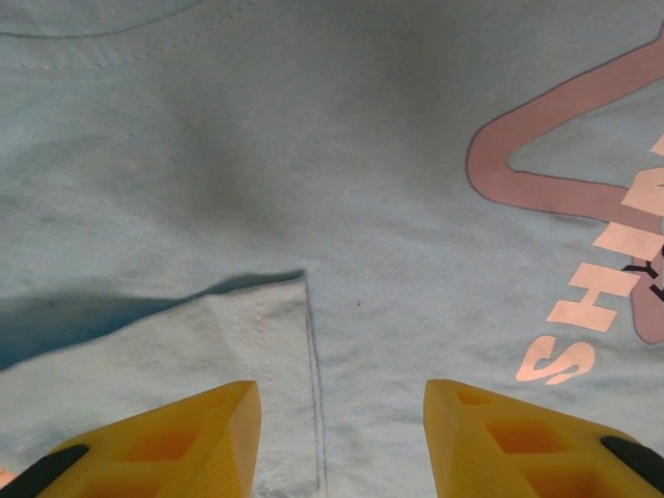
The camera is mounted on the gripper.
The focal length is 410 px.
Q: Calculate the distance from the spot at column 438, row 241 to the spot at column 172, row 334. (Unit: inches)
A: About 3.7 inches
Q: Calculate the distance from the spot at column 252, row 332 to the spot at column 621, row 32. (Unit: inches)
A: About 5.8 inches
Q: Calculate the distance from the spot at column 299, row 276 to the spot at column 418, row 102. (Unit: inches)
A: About 2.6 inches
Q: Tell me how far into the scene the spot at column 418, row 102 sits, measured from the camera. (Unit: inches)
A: About 4.5 inches
